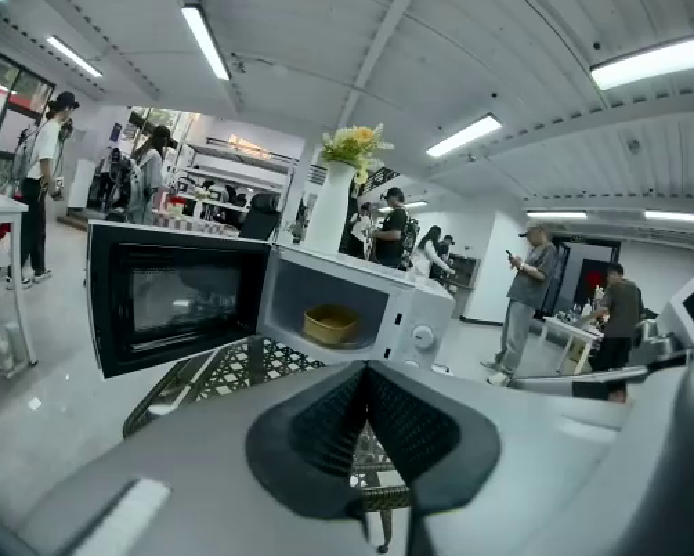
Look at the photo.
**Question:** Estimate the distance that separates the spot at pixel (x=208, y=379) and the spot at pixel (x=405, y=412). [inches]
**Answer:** 16.5 in

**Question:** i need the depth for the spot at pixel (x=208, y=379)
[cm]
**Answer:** 34.5 cm

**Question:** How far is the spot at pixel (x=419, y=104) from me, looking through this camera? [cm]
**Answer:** 200.8 cm

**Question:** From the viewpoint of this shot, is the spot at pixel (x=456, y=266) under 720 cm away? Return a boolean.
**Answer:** true

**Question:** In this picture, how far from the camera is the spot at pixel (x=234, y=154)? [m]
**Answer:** 2.854 m

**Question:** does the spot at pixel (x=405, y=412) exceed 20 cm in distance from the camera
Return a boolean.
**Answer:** false

